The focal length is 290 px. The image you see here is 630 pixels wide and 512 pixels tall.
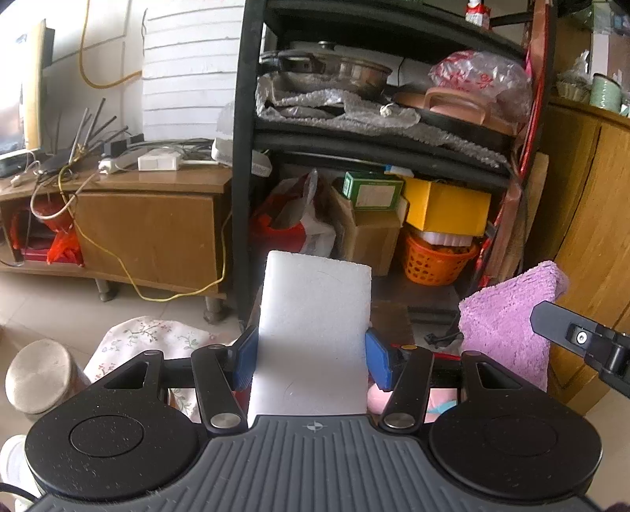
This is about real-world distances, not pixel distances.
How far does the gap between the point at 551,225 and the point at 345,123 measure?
0.642 m

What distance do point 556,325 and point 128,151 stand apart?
82.0 cm

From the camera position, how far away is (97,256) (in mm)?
617

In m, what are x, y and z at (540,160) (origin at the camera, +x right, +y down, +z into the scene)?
(0.477, -0.222, 0.455)

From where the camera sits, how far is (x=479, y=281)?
0.619 metres

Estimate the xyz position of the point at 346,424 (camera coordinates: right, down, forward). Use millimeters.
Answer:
(7, 36, 59)

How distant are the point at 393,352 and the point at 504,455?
0.061m

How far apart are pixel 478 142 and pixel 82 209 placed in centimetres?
87.0

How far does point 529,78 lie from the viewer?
35.5 centimetres

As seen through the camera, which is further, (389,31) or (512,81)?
(389,31)

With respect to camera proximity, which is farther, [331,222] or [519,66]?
[331,222]

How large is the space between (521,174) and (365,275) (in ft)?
1.745

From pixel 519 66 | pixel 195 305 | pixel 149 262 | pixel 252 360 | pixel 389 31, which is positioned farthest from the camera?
pixel 195 305

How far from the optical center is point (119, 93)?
70.9 cm

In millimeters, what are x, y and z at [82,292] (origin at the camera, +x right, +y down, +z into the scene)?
(-764, 88, 747)

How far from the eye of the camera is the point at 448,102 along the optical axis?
0.416 m

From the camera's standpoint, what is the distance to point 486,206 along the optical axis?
1.978 ft

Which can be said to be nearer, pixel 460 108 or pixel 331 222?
pixel 460 108

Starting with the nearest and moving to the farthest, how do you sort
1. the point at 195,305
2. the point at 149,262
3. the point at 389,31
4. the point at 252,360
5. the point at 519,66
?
1. the point at 252,360
2. the point at 519,66
3. the point at 389,31
4. the point at 149,262
5. the point at 195,305

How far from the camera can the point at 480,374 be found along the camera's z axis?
0.083m

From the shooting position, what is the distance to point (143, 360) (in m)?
0.080

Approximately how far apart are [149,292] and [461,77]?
842 millimetres

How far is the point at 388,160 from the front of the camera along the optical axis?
49.5cm
